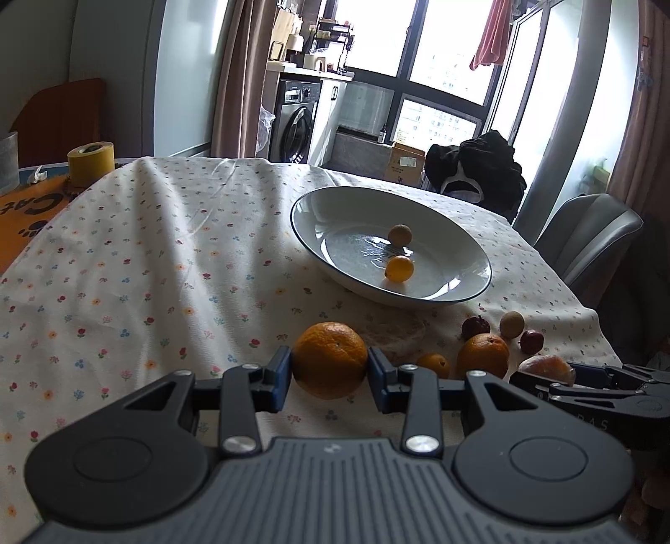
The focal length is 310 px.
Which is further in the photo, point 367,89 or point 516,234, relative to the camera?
point 367,89

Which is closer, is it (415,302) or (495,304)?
(415,302)

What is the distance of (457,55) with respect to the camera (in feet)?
6.462

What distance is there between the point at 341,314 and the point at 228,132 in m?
1.097

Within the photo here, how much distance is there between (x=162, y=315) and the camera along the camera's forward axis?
0.652ft

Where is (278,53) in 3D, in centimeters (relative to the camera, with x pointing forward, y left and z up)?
(135.8, 28.6, 123.3)

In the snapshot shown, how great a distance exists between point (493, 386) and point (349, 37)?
2881 millimetres

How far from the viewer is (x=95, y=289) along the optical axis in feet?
0.653

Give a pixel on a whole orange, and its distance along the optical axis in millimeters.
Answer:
(330,359), 124 millimeters

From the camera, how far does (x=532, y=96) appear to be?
1.327 metres

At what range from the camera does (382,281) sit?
11.04 inches

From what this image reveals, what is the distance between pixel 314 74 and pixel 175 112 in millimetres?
1150

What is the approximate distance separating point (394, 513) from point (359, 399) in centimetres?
14.8

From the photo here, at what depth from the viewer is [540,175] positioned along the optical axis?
1.047m

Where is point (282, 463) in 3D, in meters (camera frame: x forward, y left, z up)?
(0.053, 0.009, -0.037)

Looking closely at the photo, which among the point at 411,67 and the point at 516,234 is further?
the point at 411,67

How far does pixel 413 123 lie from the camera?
2489 millimetres

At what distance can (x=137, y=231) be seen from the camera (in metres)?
0.273
